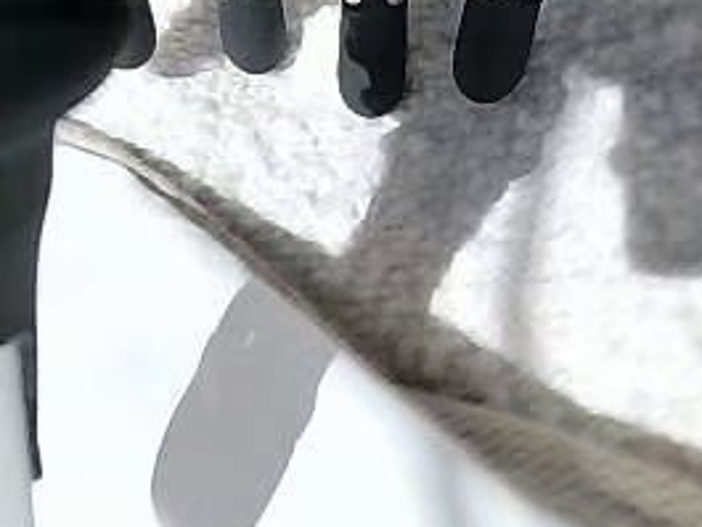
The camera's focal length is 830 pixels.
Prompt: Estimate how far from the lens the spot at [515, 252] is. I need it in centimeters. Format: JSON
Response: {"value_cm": 16.9}

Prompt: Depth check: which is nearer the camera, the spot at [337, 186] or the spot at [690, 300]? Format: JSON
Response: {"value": "spot at [690, 300]"}

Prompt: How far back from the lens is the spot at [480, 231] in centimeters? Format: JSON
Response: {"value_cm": 17.3}

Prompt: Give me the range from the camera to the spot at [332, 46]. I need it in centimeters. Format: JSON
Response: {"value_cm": 19.3}

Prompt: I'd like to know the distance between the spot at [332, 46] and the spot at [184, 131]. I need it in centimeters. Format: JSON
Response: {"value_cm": 4.8}

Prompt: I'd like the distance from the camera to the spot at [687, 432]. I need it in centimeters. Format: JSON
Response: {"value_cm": 14.8}

